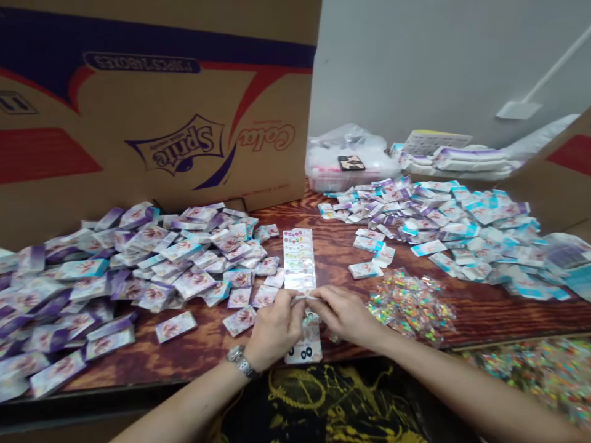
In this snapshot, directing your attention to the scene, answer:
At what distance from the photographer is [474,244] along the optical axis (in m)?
0.49

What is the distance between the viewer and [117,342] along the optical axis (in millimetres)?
358

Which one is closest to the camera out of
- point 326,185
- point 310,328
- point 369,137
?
point 310,328

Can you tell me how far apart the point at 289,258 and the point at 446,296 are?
39.2 cm

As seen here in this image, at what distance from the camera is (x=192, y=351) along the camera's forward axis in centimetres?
35.8

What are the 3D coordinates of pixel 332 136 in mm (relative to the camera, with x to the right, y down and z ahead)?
(161, -485, 827)

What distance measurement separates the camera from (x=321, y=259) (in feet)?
1.67

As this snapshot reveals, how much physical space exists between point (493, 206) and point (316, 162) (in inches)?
22.29

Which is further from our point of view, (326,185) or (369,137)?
(369,137)

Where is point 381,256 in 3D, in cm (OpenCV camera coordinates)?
(23.3, 12.5, 50.8)

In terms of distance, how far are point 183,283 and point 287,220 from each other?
0.35 meters

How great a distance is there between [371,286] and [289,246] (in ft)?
0.79

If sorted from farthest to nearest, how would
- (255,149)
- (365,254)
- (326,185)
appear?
(326,185), (365,254), (255,149)

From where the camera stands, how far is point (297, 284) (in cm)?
43.2

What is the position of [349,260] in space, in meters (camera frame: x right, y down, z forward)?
(0.146, 0.140, 0.509)

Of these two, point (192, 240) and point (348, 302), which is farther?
point (192, 240)

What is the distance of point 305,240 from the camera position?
1.746 ft

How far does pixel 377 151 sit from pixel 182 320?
2.914ft

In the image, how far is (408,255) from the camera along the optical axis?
0.53 metres

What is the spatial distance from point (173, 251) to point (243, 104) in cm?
40.6

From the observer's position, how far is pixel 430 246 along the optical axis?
0.53m

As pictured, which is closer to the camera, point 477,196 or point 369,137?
point 477,196

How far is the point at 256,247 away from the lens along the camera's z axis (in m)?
0.47
